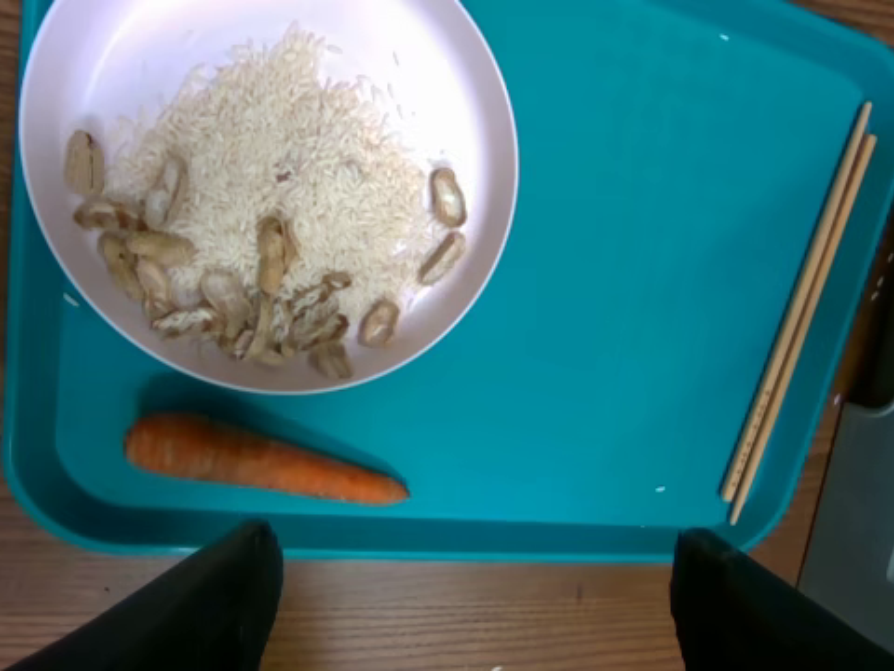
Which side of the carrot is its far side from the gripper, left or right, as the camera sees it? Left
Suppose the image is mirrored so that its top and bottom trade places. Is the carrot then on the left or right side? Left
